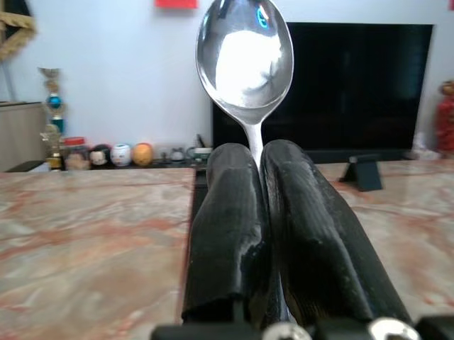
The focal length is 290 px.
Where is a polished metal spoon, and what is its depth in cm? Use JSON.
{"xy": [244, 60], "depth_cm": 11.2}
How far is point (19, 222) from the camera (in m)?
0.537
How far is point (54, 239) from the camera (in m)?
0.478
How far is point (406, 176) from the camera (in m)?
0.791
